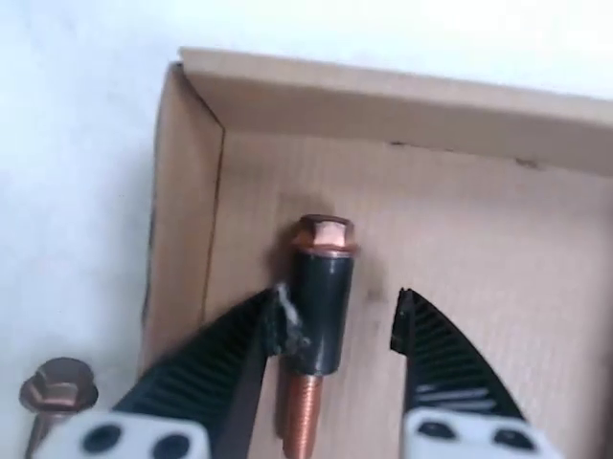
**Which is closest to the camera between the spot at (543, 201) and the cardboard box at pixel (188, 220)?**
The cardboard box at pixel (188, 220).

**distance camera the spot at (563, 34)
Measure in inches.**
5.1 in.

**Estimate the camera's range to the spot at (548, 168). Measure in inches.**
5.4 in.

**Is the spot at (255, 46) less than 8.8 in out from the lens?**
Yep.

